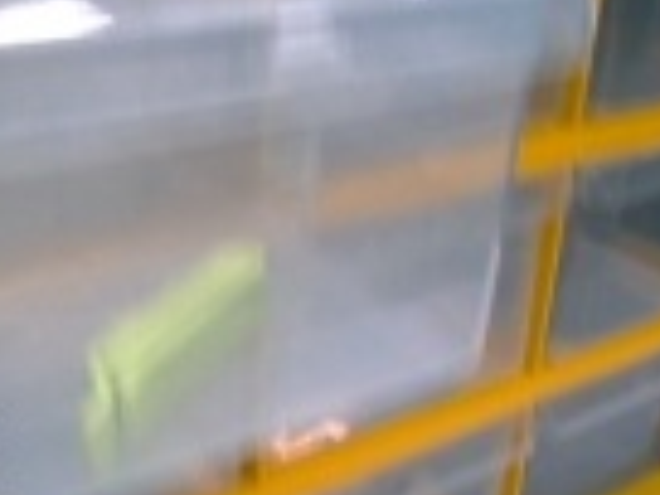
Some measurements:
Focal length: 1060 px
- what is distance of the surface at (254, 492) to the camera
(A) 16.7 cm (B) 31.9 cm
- B
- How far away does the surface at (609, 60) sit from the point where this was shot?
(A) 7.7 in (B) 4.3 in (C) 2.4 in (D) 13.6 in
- D
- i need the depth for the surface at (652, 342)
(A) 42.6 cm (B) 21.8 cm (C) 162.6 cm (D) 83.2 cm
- A
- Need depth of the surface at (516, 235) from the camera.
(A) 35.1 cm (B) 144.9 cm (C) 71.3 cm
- A
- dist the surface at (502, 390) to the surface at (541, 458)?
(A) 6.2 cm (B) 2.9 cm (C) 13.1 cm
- A
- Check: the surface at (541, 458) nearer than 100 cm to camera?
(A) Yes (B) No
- A
